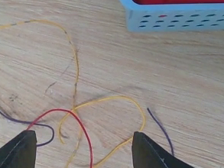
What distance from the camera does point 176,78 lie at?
33.3cm

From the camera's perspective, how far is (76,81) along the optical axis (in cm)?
33.0

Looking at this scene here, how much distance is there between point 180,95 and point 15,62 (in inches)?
7.32

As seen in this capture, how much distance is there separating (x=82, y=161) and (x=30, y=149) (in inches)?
7.50

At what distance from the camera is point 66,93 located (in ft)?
1.07

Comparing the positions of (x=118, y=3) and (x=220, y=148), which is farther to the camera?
(x=118, y=3)

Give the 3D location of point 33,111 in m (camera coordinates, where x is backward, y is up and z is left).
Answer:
(-0.322, -0.030, 0.086)

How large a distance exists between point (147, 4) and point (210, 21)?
6.9cm

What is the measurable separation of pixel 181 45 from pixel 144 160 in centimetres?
23.9

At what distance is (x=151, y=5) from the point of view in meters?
0.26

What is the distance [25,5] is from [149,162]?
0.28 m

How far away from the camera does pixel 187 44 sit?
0.34 metres

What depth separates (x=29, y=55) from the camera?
1.093 ft

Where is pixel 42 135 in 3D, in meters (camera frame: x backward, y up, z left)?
(-0.318, -0.056, 0.075)

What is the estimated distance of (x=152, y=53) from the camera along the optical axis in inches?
13.29

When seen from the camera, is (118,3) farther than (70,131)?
Yes

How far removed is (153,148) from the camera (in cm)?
11.6

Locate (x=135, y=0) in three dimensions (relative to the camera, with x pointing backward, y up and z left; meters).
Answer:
(-0.280, 0.076, -0.022)

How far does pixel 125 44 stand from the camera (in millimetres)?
338

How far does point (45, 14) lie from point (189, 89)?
0.18 meters
